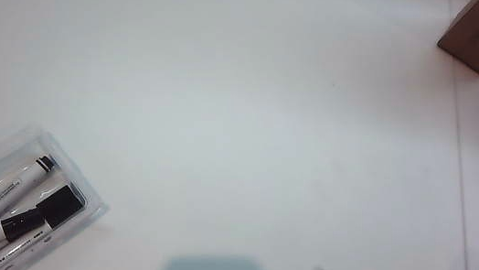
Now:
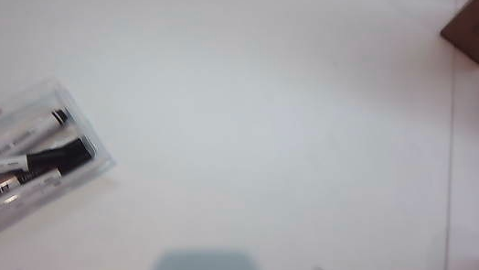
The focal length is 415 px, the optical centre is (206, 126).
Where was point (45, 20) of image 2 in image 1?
[27, 62]
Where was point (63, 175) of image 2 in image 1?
[54, 228]
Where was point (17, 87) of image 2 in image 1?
[1, 136]
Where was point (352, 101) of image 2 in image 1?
[353, 123]
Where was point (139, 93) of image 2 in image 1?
[130, 132]
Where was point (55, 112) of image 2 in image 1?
[39, 159]
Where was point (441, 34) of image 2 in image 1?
[438, 45]
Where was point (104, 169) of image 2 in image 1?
[97, 216]
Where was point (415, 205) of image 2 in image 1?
[429, 230]
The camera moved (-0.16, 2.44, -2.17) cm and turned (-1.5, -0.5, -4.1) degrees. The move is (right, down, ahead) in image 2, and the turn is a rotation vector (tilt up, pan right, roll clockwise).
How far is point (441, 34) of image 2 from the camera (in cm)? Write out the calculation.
In image 1: (438, 45)
Lens distortion: small
Corrected for the turn = (438, 45) rotated by (1.5, 0.5, 4.1) degrees = (450, 50)
Parallax in y = 50 - 34 = 16 px
Pixels from centre = 50 - 126 = -76 px
Depth = (focal length * move down - pixels from centre * move ahead) / parallax = (415 * 2.44 - (-76) * (-2.17)) / 16 = (1012.6 - 164.92) / 16 = 847.68 / 16 = 53.0 cm
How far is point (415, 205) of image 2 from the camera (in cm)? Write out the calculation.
In image 1: (429, 230)
Lens distortion: small
Corrected for the turn = (429, 230) rotated by (1.5, 0.5, 4.1) degrees = (425, 235)
Parallax in y = 235 - 205 = 30 px
Pixels from centre = 235 - 126 = 109 px
Depth = (focal length * move down - pixels from centre * move ahead) / parallax = (415 * 2.44 - 109 * (-2.17)) / 30 = (1012.6 - (-236.53)) / 30 = 1249.13 / 30 = 41.6 cm
